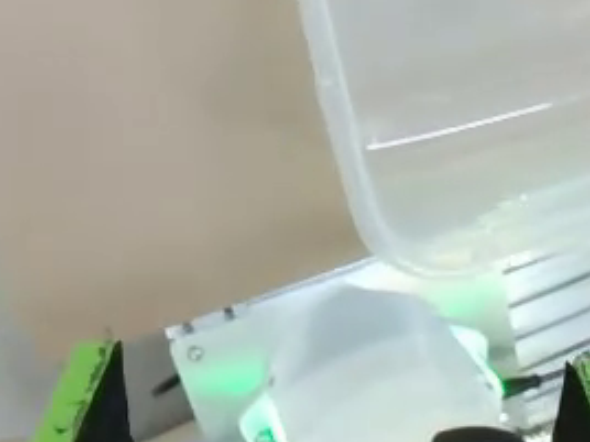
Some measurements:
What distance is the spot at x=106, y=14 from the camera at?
Roughly 0.336 meters.

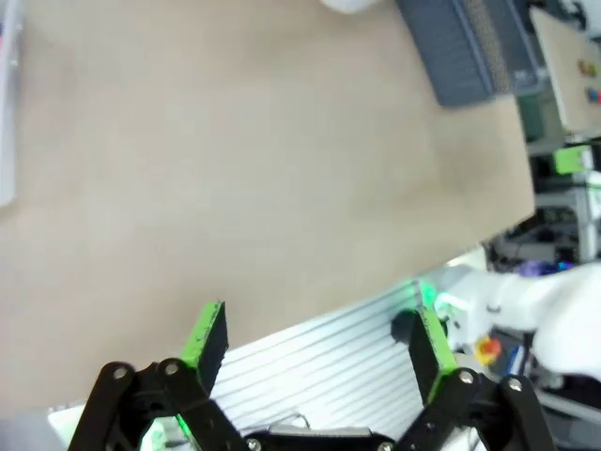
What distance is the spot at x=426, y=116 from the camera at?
Roughly 0.554 meters.

